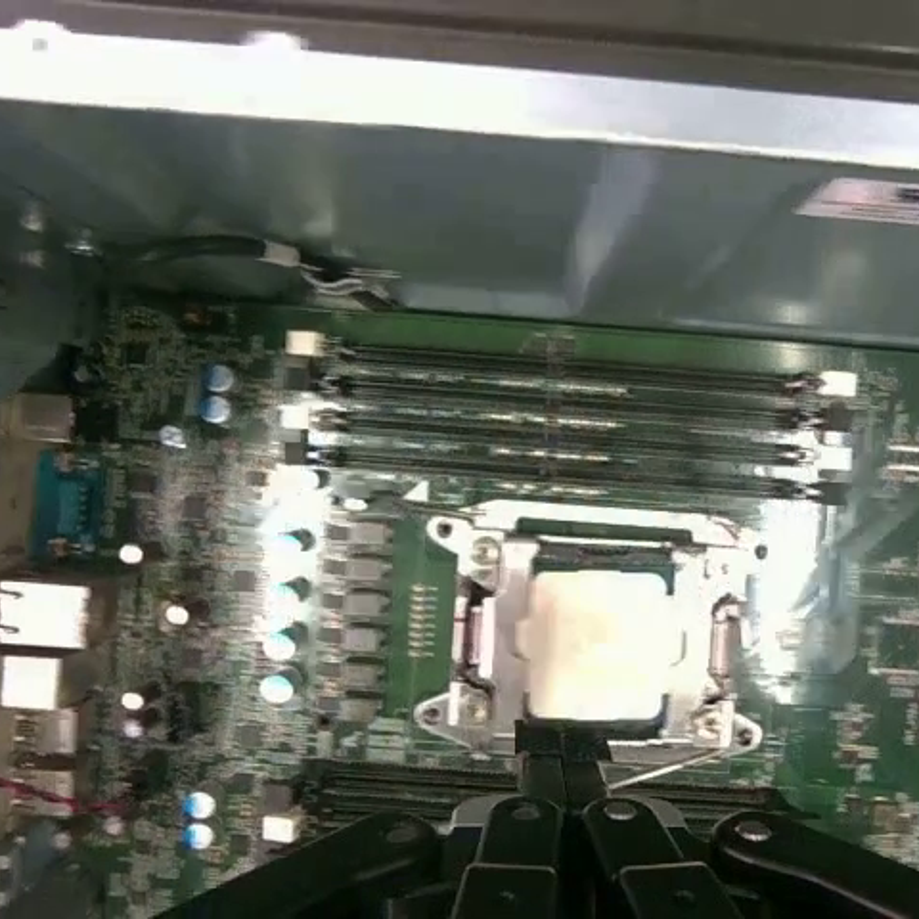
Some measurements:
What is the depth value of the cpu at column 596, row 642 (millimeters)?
220 mm

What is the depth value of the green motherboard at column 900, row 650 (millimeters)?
230 mm

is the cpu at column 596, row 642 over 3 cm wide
yes

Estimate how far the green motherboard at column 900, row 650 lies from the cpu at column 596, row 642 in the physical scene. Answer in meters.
0.095 m

